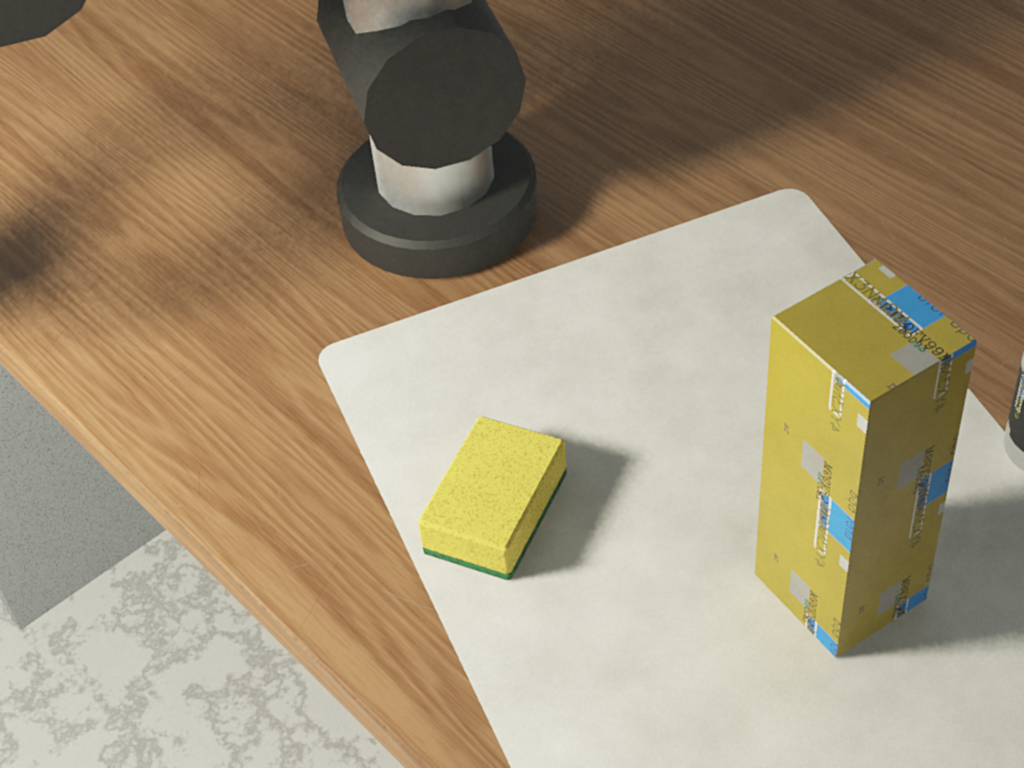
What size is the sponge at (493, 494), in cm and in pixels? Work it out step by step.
Real size ≈ 9.2 cm
Edge pixels: (457, 564), (527, 429)
Size in pixels = sqrt((527 - 457)^2 + (564 - 429)^2) = 152 px
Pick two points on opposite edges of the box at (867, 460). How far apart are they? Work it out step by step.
Real size ≈ 9.5 cm
Edge pixels: (763, 440), (950, 476)
Size in pixels = sqrt((950 - 763)^2 + (476 - 440)^2) = 190 px
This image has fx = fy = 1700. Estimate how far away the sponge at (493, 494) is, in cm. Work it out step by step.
Distance from the camera = focal length * real size / size in pixels = 1700 * 9.2 / 152 = 102.9 cm
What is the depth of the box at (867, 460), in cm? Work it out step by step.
Distance from the camera = focal length * real size / size in pixels = 1700 * 9.5 / 190 = 85.0 cm
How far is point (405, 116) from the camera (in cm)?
104.9
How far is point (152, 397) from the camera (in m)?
1.093
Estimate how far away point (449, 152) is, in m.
1.081
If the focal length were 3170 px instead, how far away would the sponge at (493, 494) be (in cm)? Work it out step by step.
Distance from the camera = focal length * real size / size in pixels = 3170 * 9.2 / 152 = 191.9 cm
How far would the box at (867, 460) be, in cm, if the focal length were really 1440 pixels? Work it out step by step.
Distance from the camera = focal length * real size / size in pixels = 1440 * 9.5 / 190 = 72.0 cm
